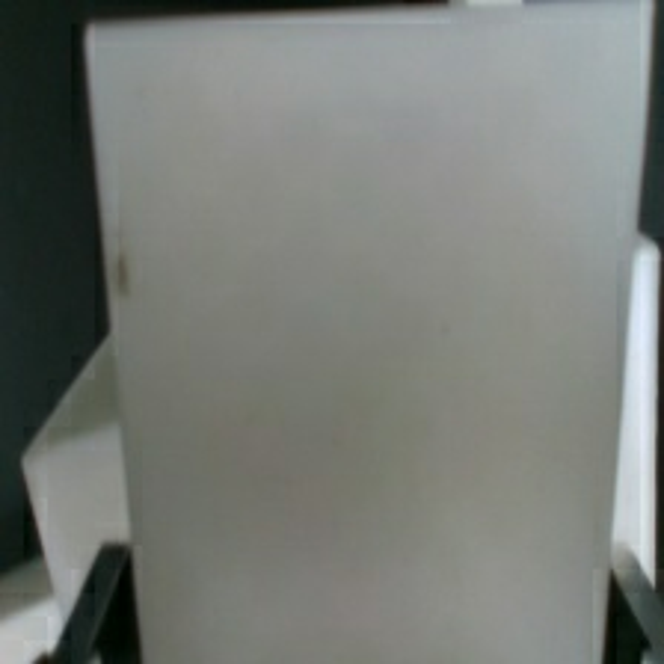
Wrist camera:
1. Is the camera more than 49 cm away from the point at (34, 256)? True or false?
false
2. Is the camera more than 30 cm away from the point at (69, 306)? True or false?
false
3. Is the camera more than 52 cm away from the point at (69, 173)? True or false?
false
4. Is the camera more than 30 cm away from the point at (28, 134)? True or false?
false
